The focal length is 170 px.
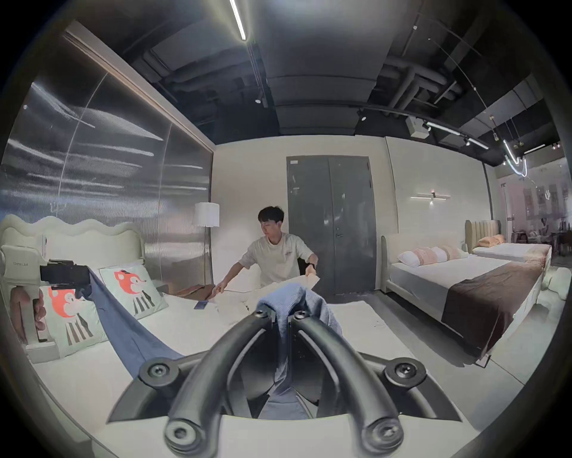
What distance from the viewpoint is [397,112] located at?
5.764 feet

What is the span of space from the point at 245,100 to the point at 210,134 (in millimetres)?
994

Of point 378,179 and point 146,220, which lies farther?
point 378,179

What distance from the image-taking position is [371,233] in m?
2.576

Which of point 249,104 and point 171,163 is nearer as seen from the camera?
point 171,163

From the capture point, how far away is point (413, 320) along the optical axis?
138.8cm

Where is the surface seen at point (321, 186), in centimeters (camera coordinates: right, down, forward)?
(58.4, -70.8, 266.6)

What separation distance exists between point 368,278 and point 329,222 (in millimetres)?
1164

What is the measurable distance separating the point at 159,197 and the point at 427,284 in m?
3.152

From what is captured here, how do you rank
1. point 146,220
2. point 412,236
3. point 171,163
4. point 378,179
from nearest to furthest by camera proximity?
point 146,220 < point 171,163 < point 412,236 < point 378,179

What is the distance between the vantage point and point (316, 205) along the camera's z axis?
8.747ft

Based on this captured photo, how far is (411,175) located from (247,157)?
304.0 cm

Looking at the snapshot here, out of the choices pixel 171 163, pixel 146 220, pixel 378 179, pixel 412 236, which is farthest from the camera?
pixel 378 179

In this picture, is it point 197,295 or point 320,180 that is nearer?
point 197,295

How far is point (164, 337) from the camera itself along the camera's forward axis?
0.598 meters

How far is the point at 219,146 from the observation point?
9.370 ft

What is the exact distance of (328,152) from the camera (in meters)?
2.666

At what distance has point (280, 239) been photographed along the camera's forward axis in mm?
1397

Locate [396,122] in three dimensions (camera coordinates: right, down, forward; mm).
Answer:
(2290, -2238, 2572)

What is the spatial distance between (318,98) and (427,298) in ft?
8.998

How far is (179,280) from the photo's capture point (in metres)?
1.876

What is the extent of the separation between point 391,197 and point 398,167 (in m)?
0.621

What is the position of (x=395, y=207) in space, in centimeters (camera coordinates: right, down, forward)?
(189.2, -39.1, 253.6)
